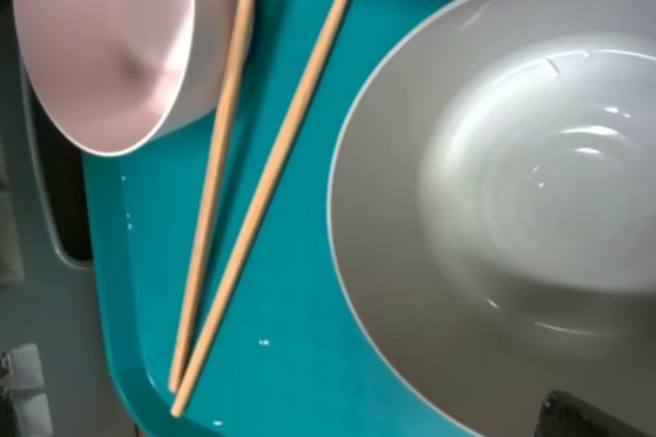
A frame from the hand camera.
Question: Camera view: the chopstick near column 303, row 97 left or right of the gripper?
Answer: Right, that's it.

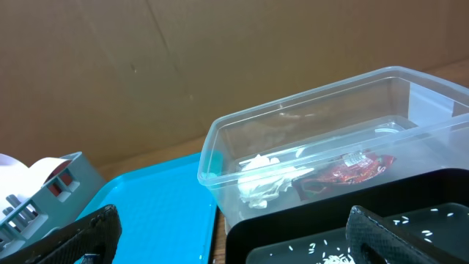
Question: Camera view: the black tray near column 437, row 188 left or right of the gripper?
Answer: Right, that's it.

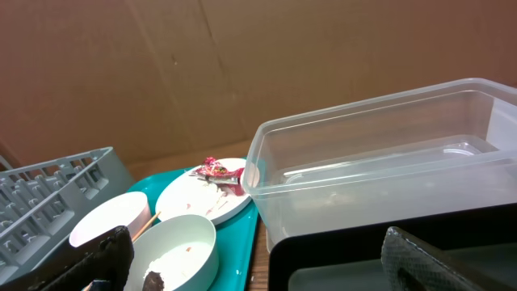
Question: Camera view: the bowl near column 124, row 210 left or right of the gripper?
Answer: Left, that's it.

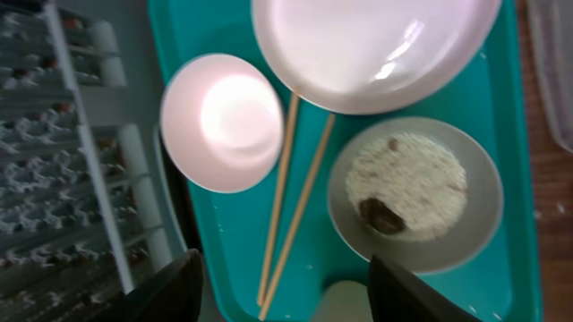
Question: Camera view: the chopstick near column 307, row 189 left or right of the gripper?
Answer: Right, that's it.

